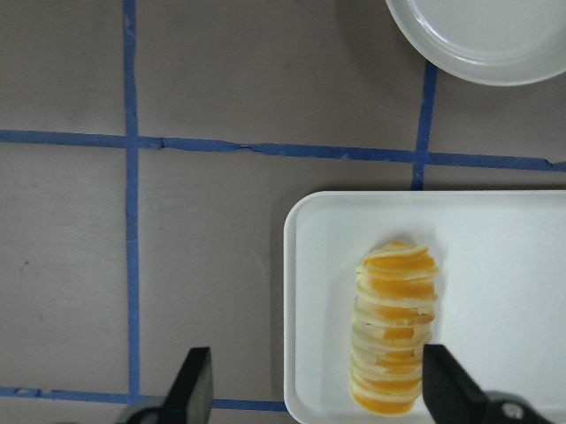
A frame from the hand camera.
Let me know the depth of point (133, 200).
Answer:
Roughly 13.6 in.
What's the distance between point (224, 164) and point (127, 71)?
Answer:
Roughly 4.1 in.
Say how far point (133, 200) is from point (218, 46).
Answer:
Roughly 5.7 in.
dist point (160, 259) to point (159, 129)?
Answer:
Roughly 4.4 in.
